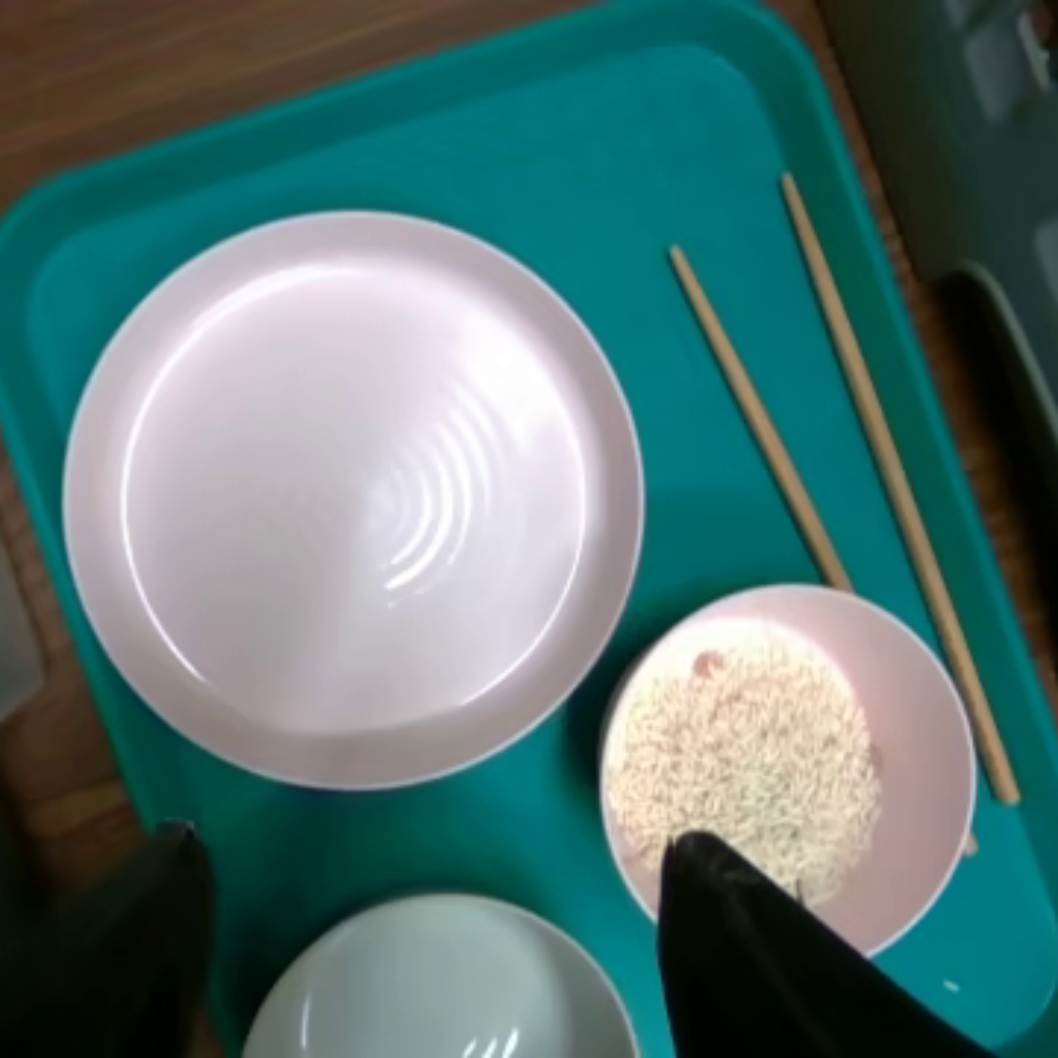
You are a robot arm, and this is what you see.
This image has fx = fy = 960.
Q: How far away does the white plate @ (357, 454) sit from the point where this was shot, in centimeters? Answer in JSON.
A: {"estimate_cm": 32.4}
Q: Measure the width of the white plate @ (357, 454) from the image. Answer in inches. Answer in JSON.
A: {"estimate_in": 7.3}
